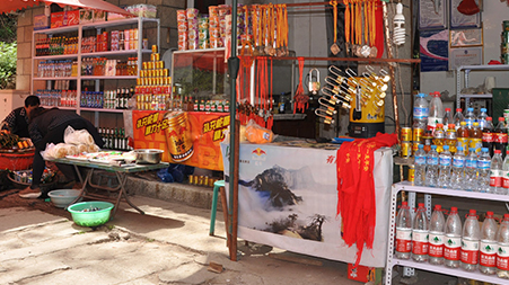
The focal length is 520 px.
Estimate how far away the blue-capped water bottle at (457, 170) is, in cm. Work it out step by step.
Endpoints: (459, 145), (457, 189)
Actual size ≈ 31.3 cm
Size in the image = √((459 − 457)² + (189 − 145)²) = 44 px
Depth = focal length × actual size / size in the image = 520 × 31.3 / 44 = 369.9 cm
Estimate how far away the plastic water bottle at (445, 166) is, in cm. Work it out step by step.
Endpoints: (446, 144), (444, 188)
Actual size ≈ 31.7 cm
Size in the image = √((446 − 444)² + (188 − 144)²) = 44 px
Depth = focal length × actual size / size in the image = 520 × 31.7 / 44 = 374.6 cm
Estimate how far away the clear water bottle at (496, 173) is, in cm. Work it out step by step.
Endpoints: (497, 149), (495, 193)
Actual size ≈ 29.9 cm
Size in the image = √((497 − 495)² + (193 − 149)²) = 44 px
Depth = focal length × actual size / size in the image = 520 × 29.9 / 44 = 353.4 cm
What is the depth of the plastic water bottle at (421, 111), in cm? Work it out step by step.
Endpoints: (420, 92), (420, 128)
Actual size ≈ 28.9 cm
Size in the image = 128 − 92 = 36 px
Depth = focal length × actual size / size in the image = 520 × 28.9 / 36 = 417.4 cm
